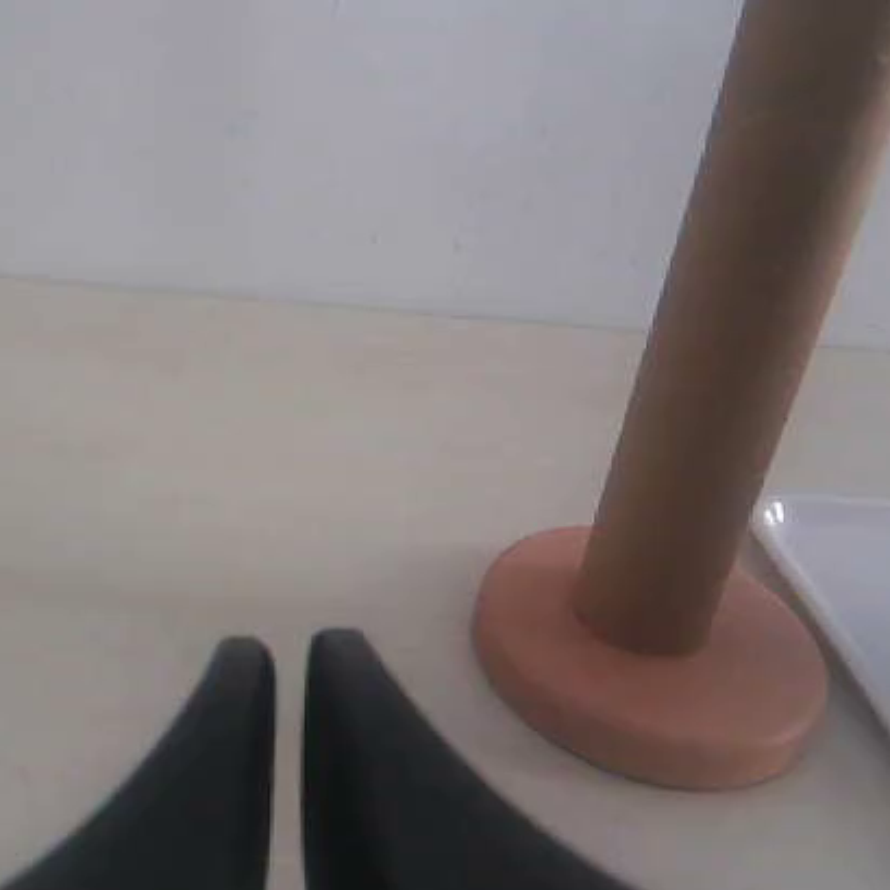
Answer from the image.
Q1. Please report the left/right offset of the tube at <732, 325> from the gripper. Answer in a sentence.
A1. The sideways correction needed to align the end effector with the tube at <732, 325> is 13.1 cm to the right.

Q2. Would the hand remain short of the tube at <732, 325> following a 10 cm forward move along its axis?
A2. yes

